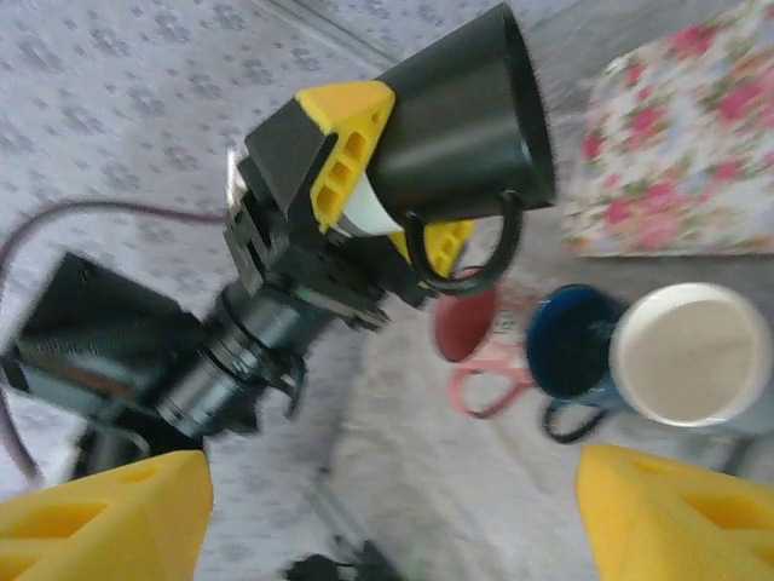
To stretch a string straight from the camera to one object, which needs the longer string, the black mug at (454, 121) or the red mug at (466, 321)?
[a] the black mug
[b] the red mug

[b]

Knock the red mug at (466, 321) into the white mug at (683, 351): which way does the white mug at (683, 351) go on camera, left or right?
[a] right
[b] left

[a]

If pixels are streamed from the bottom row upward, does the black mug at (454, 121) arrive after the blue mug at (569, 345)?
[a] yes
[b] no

[a]

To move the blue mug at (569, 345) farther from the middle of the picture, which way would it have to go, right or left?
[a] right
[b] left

[a]

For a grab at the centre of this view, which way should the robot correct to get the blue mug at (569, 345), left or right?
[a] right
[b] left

[a]

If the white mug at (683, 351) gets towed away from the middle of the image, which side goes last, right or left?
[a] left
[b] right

[a]

